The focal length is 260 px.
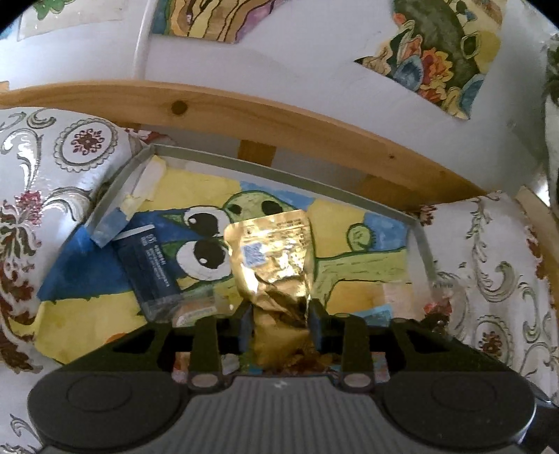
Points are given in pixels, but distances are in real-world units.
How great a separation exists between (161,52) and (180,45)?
0.096 ft

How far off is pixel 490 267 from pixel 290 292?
286mm

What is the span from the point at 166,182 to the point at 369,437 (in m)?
0.297

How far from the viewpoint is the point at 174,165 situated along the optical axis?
0.921 ft

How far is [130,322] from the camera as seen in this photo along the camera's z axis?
177 millimetres

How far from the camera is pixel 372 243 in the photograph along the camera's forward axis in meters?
0.304

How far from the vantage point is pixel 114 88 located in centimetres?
23.1

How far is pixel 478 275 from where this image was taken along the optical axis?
25.7 centimetres

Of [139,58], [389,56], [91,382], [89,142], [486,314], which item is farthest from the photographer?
[389,56]

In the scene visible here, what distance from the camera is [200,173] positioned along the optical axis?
0.945 feet

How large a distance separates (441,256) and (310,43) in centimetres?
33.2

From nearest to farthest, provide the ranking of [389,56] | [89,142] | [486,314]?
1. [89,142]
2. [486,314]
3. [389,56]

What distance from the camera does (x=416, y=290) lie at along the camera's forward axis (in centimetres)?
27.3

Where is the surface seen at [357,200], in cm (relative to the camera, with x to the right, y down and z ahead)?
(9.4, -5.3, 31.0)

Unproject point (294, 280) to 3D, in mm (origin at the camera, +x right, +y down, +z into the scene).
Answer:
(7, 21, 148)

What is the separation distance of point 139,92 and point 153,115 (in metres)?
0.037

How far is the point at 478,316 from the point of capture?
0.240m

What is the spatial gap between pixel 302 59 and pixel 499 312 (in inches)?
16.50

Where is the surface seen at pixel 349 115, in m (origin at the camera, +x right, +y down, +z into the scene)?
(0.101, -0.193, 0.349)

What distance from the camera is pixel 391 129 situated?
36.4cm

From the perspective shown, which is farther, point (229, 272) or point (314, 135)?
point (314, 135)

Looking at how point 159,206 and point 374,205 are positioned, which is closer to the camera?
point 159,206
